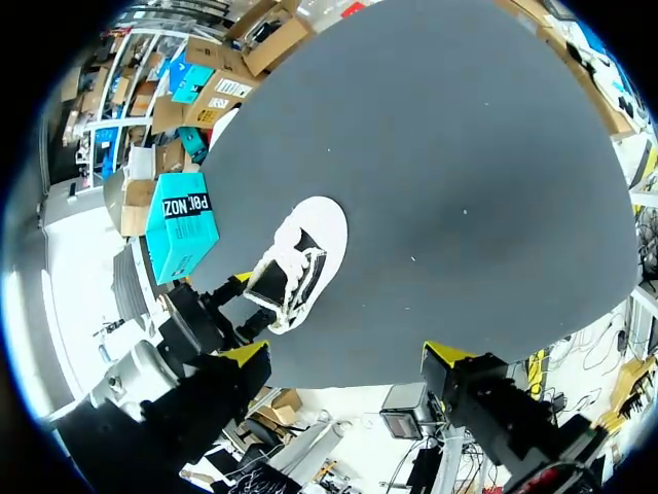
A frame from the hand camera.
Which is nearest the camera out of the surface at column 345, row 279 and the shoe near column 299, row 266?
the shoe near column 299, row 266
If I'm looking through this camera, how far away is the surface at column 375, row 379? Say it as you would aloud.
fifteen inches
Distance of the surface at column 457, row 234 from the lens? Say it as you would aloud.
ten inches
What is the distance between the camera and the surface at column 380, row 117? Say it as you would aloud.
ten inches
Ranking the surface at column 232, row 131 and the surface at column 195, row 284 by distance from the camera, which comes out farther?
the surface at column 195, row 284
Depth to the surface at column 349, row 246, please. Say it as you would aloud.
thirteen inches
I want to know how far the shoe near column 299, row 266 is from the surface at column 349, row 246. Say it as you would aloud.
three inches
